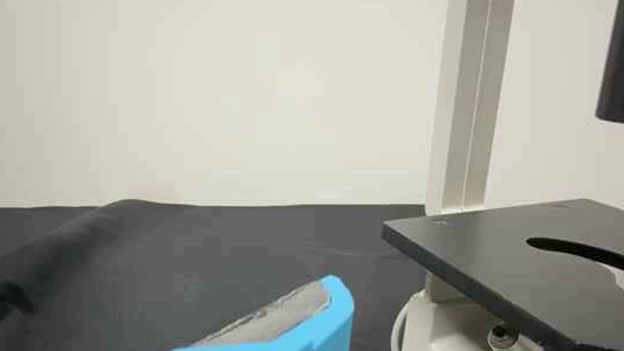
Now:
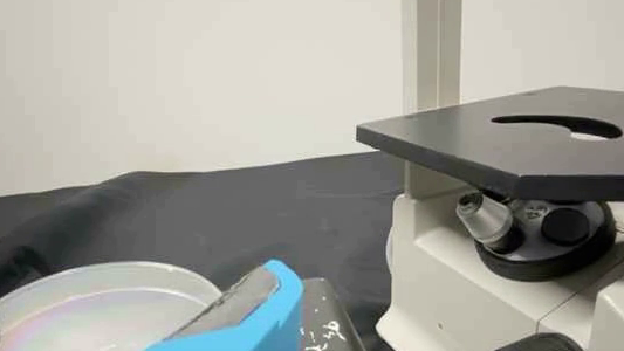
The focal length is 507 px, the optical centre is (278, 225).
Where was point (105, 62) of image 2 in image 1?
[112, 87]
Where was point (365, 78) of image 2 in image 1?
[371, 134]
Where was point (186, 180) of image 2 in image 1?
[180, 215]
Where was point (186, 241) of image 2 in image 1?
[178, 288]
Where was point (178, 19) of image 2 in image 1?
[191, 54]
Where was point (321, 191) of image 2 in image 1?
[318, 245]
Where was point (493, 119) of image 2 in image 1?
[529, 241]
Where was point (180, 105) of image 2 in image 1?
[183, 138]
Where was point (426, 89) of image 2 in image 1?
[453, 187]
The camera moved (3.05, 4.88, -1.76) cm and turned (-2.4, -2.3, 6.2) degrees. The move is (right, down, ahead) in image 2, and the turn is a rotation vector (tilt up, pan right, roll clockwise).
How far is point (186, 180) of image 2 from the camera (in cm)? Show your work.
Match in image 1: (180, 215)
Lens distortion: small
With the camera's turn undone = (180, 215) rotated by (2.4, 2.3, -6.2) degrees = (199, 203)
Shift in y = 203 - 180 = 23 px
Pixels from centre = 203 - 225 = -22 px
Depth = (focal length · move down - pixels from centre · move ahead) / shift = (507 · 4.88 - (-22) · (-1.76)) / 23 = (2474.16 - 38.72) / 23 = 2435.44 / 23 = 105.9 cm
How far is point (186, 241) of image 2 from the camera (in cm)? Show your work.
Match in image 1: (178, 288)
Lens distortion: small
With the camera's turn undone = (178, 288) rotated by (2.4, 2.3, -6.2) degrees = (206, 275)
Shift in y = 275 - 241 = 34 px
Pixels from centre = 275 - 225 = 50 px
Depth = (focal length · move down - pixels from centre · move ahead) / shift = (507 · 4.88 - 50 · (-1.76)) / 34 = (2474.16 - (-88)) / 34 = 2562.16 / 34 = 75.4 cm
